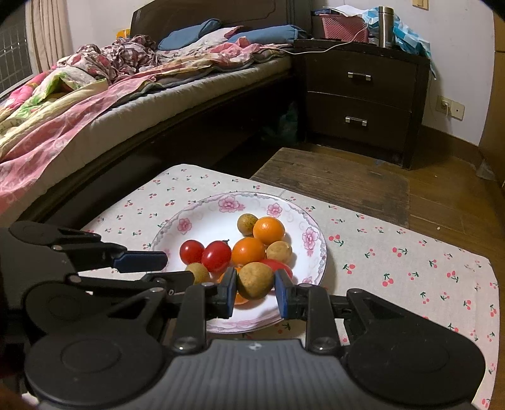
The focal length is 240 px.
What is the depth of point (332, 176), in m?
0.387
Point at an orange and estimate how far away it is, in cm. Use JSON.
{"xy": [269, 229], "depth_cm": 24.2}
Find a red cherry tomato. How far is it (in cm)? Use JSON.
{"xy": [192, 249], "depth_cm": 23.6}
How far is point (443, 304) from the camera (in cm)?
17.6
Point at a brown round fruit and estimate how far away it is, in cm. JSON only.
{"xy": [255, 278], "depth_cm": 14.0}
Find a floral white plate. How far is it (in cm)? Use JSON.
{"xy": [209, 219], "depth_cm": 28.8}
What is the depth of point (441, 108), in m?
0.825
